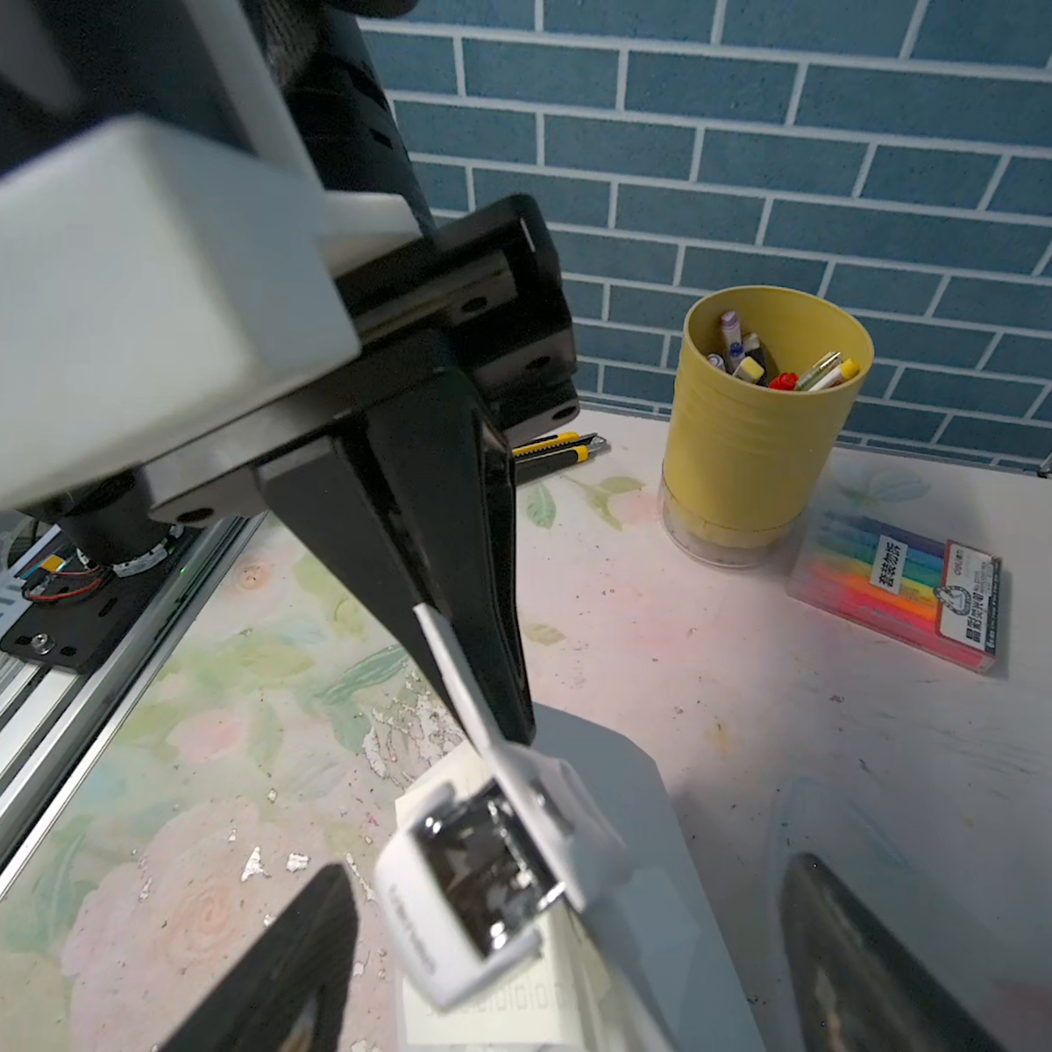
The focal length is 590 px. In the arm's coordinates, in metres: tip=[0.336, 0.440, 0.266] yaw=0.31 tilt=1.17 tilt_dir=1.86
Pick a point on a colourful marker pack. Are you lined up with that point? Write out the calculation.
Colourful marker pack: at (913, 586)
Where the gripper would land if lowered vertically: (524, 1021)
Error right in the image ≈ 0.286 m
Error up in the image ≈ 0.250 m
Image right, in the arm's axes = (cos(yaw), sin(yaw)) = (cos(0.31), sin(0.31)) = (0.952, 0.305)
Image up, in the arm's axes = (-sin(yaw), cos(yaw)) = (-0.305, 0.952)
Move = error right * image right + error up * image up = 0.286 * (0.952, 0.305) + 0.250 * (-0.305, 0.952) = (0.196, 0.325) m
Target = tip + move = (0.336, 0.440) + (0.196, 0.325) = (0.532, 0.765) m
Length of the move = sqrt(0.196^2 + 0.325^2) = 0.380 m
Lined up (within 0.02 m)? 0.380 >= 0.02, so no
